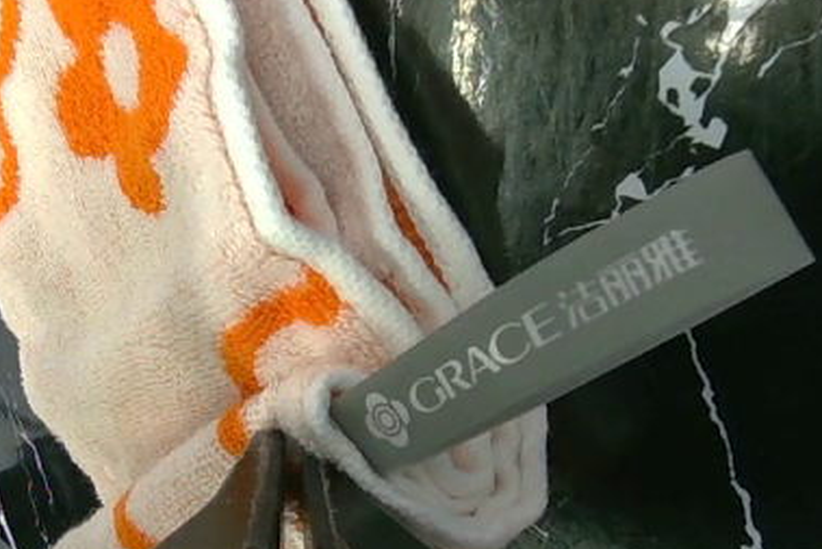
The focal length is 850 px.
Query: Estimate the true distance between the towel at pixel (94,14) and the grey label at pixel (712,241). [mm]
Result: about 105mm
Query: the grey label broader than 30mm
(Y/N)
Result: N
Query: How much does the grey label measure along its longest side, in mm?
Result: about 60mm
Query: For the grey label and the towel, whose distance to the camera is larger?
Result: the towel
